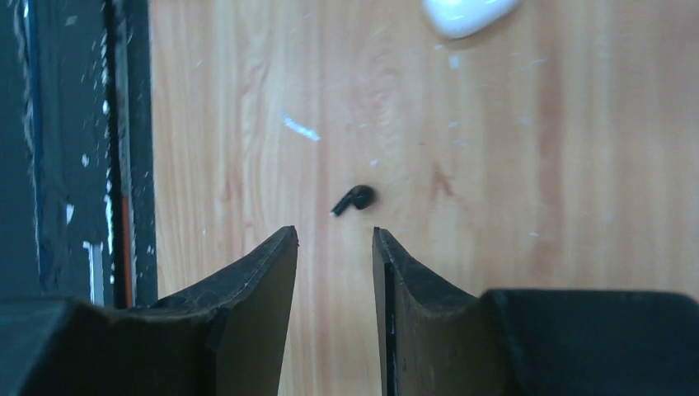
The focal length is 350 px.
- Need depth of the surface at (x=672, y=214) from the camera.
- 20.0 cm
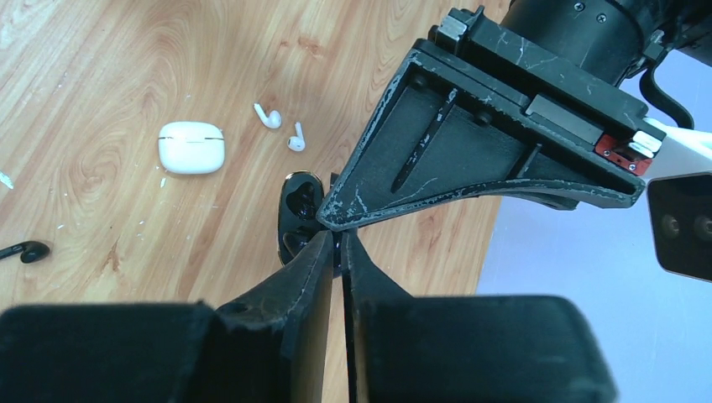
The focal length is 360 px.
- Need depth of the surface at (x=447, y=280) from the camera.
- 55.0 cm
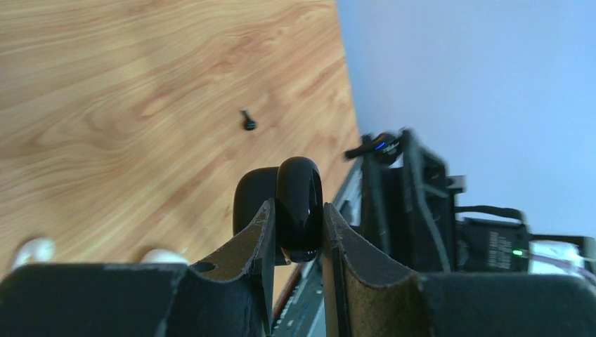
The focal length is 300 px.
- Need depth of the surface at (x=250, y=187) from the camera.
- 16.3 cm
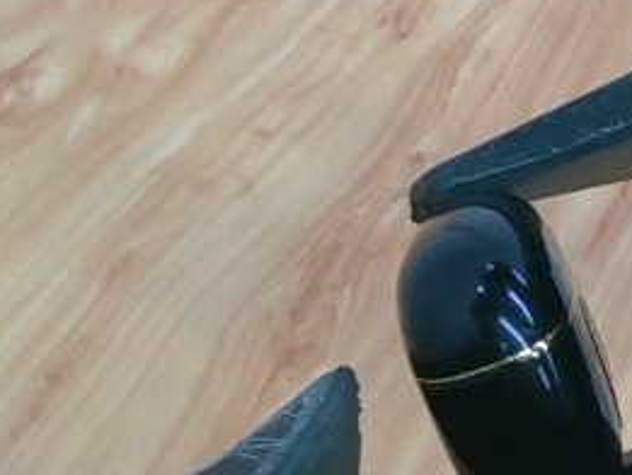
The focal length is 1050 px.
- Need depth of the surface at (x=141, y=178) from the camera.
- 54.2 cm
